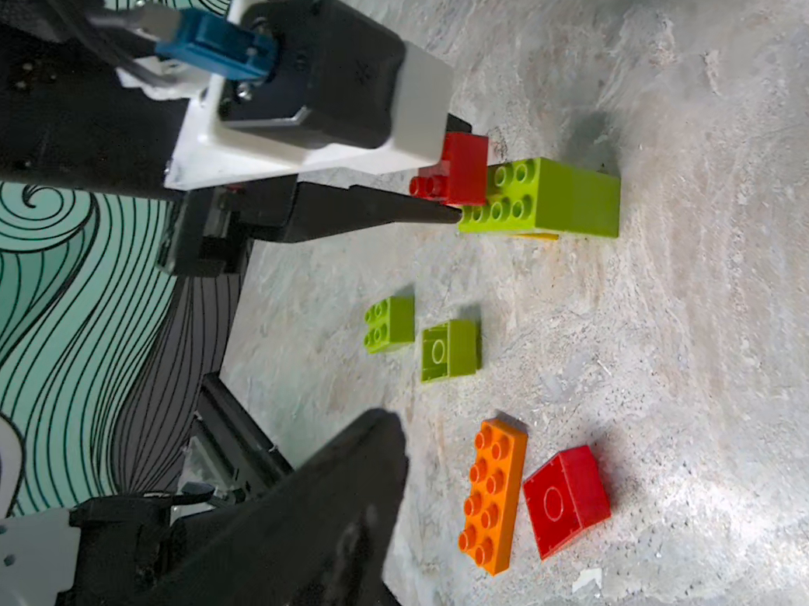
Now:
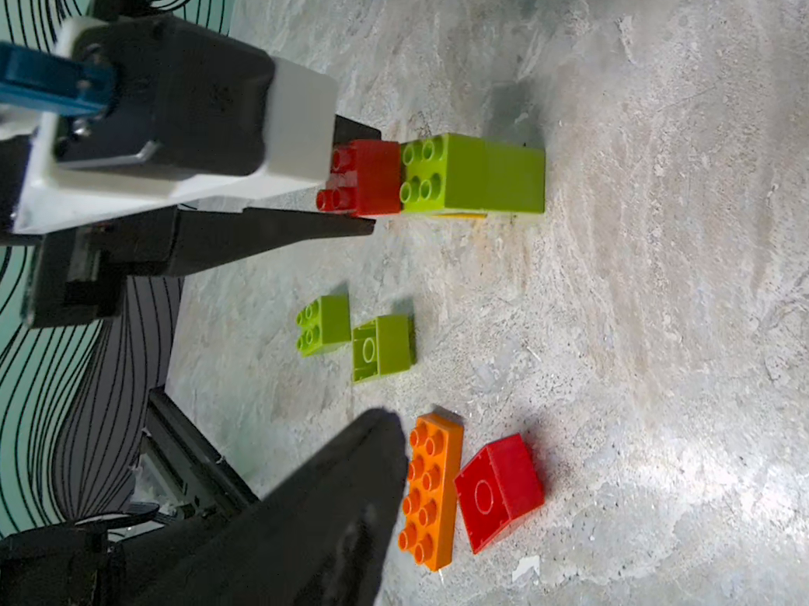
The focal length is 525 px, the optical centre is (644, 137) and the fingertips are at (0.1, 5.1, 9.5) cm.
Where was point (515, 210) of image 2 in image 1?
[588, 233]
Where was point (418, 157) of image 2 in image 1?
[510, 178]
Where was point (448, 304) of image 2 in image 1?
[516, 313]
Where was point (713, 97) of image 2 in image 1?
[800, 132]
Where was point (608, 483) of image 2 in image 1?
[678, 501]
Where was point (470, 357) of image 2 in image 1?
[537, 367]
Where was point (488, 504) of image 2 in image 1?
[557, 512]
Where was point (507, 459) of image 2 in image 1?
[576, 469]
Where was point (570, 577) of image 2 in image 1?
[633, 593]
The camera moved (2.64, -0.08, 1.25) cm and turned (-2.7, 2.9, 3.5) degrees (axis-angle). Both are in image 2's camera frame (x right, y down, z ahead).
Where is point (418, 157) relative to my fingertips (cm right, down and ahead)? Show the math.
In image 1: (510, 178)
Lens distortion: small
Without the rotation = (510, 178) rotated by (2.7, -2.9, -3.5) degrees = (484, 163)
Disparity in x = 484 − 418 = 66 px
Pixels from centre = 484 − 644 = -160 px
Depth = (focal length × move right − pixels from centre × move ahead) ÷ disparity = (525 × 2.64 − (-160) × 1.25) ÷ 66 = (1386 − (-200)) ÷ 66 = 1586 ÷ 66 = 24.0 cm
Right of the camera = (x − centre x) × depth ÷ focal length = (418 − 644) × 24.0 ÷ 525 = -10.3 cm
Down from the camera = (y − centre y) × depth ÷ focal length = (157 − 137) × 24.0 ÷ 525 = 0.9 cm
Offset = (right, down, depth) − fingertips = (-10.3, 0.9, 24.0) − (0.1, 5.1, 9.5) = (-10.4, -4.2, 14.5) cm
Between the fingers? no
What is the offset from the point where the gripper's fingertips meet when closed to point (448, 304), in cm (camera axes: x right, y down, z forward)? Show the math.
In image 1: (516, 313)
Lens distortion: small
Without the rotation = (516, 313) rotated by (2.7, -2.9, -3.5) degrees = (500, 296)
Disparity in x = 500 − 448 = 52 px
Pixels from centre = 500 − 644 = -144 px
Depth = (focal length × move right − pixels from centre × move ahead) ÷ disparity = (525 × 2.64 − (-144) × 1.25) ÷ 52 = (1386 − (-180)) ÷ 52 = 1566 ÷ 52 = 30.1 cm
Right of the camera ≈ -11.3 cm
Down from the camera ≈ 9.0 cm
Offset = (right, down, depth) − fingertips = (-11.3, 9.0, 30.1) − (0.1, 5.1, 9.5) = (-11.4, 3.9, 20.6) cm
Between the fingers? no
